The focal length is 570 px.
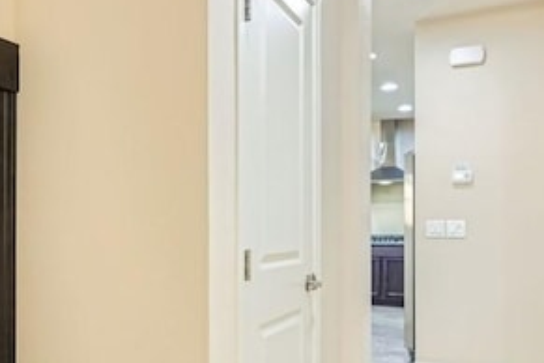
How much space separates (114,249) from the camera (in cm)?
154

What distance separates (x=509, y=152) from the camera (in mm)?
4519

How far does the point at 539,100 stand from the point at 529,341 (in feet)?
5.68

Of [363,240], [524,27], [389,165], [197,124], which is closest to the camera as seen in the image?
[197,124]

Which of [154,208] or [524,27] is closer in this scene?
[154,208]

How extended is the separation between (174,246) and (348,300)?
60.8 inches

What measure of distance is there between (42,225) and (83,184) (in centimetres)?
20

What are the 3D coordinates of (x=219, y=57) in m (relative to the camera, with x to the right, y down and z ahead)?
(-0.15, -0.33, 1.53)

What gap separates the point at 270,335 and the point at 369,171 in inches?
52.0

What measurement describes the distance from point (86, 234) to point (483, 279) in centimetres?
366

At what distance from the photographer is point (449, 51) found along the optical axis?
4.71 metres

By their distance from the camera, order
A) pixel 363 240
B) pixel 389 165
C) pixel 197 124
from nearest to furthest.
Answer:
pixel 197 124 < pixel 363 240 < pixel 389 165

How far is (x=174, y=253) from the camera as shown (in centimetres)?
147

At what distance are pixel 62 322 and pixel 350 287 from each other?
1.59 metres

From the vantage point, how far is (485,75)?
4600 mm

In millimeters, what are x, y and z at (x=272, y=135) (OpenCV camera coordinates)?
(-12, -149, 1942)

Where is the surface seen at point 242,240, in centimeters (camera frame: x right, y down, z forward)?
(-9, 17, 163)

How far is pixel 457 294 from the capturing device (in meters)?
4.59

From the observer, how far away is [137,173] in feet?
5.02

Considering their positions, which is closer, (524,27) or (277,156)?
(277,156)

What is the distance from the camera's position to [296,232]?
2.13 meters

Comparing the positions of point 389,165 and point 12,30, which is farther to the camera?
point 389,165

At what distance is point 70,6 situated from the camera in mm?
1651
